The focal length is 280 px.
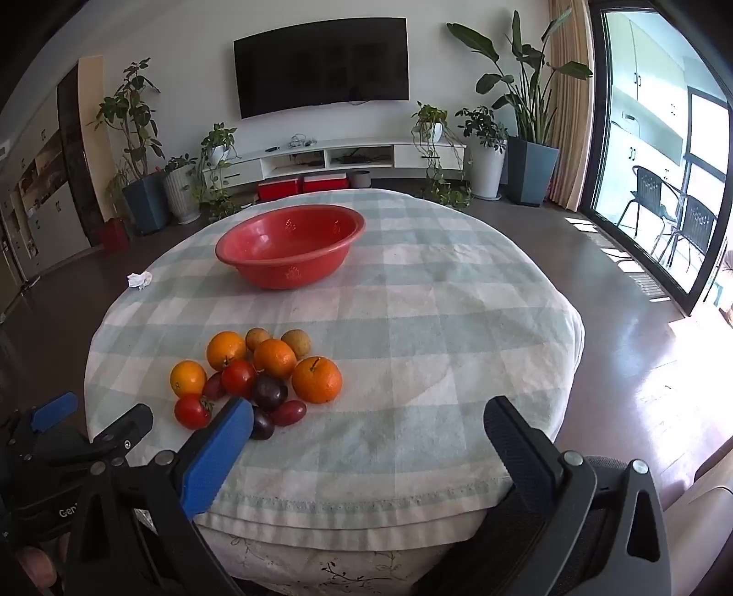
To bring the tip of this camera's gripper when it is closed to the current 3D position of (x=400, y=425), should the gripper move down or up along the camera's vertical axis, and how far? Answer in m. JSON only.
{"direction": "down", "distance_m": 0.042}

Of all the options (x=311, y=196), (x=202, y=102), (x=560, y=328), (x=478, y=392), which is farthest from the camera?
(x=202, y=102)

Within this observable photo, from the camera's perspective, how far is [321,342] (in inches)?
10.52

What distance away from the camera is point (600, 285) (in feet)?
3.744

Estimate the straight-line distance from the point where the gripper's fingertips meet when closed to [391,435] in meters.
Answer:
0.079

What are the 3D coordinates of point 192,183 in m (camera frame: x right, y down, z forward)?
(-1.460, -1.131, 1.816)

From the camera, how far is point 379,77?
156.6 cm

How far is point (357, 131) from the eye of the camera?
1.923 m

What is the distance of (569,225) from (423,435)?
2.322m

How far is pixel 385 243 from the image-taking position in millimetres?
412

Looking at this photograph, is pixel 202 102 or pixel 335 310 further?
pixel 202 102

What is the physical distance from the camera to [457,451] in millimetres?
175

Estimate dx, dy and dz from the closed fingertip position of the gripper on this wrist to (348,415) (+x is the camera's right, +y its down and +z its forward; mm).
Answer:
(-15, 37, 77)

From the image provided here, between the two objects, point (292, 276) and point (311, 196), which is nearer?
point (292, 276)

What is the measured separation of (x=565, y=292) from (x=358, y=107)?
78.17 inches

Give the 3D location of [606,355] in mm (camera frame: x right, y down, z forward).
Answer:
(974, 153, 825)

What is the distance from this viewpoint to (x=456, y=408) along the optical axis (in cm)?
20.3

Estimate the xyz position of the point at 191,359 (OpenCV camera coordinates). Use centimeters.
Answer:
(-18.8, 4.4, 25.5)

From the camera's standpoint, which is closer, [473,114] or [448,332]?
[448,332]

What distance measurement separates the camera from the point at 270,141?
1914 millimetres

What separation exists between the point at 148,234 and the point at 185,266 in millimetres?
2465

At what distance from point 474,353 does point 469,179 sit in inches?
83.65

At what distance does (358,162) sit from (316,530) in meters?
2.226

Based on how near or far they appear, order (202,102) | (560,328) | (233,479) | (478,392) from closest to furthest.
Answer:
(233,479)
(478,392)
(560,328)
(202,102)

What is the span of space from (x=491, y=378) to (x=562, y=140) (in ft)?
8.851

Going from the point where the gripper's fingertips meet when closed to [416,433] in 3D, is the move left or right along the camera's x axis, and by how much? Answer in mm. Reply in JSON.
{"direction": "right", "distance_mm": 35}

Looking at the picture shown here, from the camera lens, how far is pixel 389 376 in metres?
0.232
